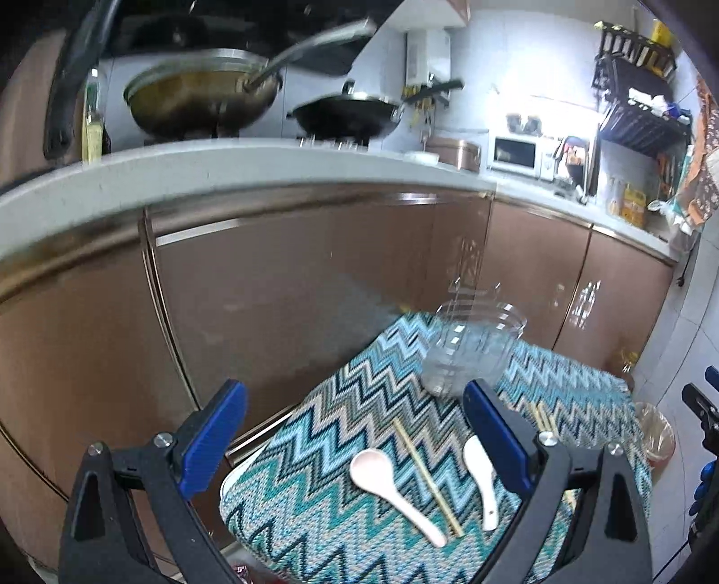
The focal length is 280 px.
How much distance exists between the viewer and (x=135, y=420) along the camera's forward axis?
0.677 ft

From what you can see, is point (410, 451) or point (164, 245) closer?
point (164, 245)

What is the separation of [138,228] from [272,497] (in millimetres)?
301

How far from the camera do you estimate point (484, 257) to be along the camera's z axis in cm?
111.1

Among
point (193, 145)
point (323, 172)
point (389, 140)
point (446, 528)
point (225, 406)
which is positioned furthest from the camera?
point (389, 140)

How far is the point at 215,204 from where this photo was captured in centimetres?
22.2

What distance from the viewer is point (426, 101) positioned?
4.142 ft

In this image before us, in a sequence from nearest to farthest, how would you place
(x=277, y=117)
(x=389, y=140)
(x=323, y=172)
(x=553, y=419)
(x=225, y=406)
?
(x=225, y=406) → (x=323, y=172) → (x=553, y=419) → (x=277, y=117) → (x=389, y=140)

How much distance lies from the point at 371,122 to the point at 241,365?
64.5cm

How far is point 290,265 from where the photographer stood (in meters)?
0.324

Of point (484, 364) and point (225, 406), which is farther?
point (484, 364)

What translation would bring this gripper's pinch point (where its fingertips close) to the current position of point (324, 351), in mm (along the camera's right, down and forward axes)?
(-50, 43, 305)

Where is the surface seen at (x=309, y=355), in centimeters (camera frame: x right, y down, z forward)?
(-7.0, 8.0, 41.2)

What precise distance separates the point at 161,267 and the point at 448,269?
740mm

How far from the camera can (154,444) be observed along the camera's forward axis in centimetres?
6.4

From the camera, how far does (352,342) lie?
49.6 centimetres

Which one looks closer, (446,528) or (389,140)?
(446,528)

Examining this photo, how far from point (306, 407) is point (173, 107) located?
522 millimetres

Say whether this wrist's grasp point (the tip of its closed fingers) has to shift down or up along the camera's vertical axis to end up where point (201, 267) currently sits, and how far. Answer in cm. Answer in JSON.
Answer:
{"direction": "up", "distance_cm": 6.9}

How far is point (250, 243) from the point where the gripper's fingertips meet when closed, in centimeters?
20.1

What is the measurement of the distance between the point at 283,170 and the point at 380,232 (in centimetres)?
22.2

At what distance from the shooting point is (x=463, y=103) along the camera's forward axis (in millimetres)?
1310

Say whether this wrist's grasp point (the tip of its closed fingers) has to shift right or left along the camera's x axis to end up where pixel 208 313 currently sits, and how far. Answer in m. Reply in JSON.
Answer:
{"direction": "left", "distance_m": 0.151}

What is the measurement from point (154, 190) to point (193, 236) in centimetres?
6.1

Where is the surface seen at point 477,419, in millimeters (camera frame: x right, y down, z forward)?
(50, 48, 98)

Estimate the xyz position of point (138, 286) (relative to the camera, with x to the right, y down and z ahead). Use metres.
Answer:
(-0.190, -0.014, 0.187)

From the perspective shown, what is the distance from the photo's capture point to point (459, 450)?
0.312m
